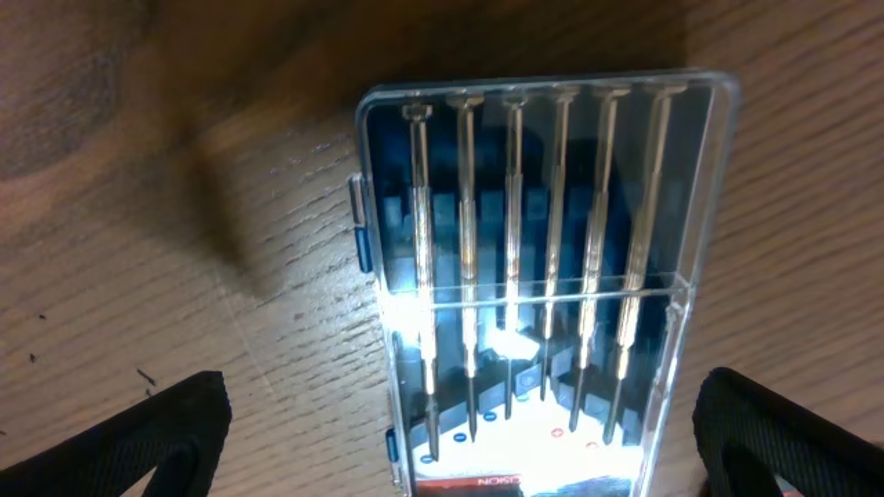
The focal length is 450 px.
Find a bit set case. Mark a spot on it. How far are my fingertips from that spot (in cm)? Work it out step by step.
Where the fingertips would meet: at (437, 411), depth ~ 9.5 cm
Bit set case: at (535, 185), depth ~ 10.1 cm
Forward = object depth - fingertip depth = 10.1 - 9.5 = 0.6 cm
Right of the fingertips ~ 2.2 cm
Down from the fingertips ~ -4.9 cm
Distance = sqrt(forward**2 + right**2 + down**2) = sqrt(0.6**2 + 2.2**2 + (-4.9)**2) = 5.4 cm
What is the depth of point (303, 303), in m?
0.116
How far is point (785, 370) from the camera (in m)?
0.132
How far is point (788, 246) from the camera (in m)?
0.114
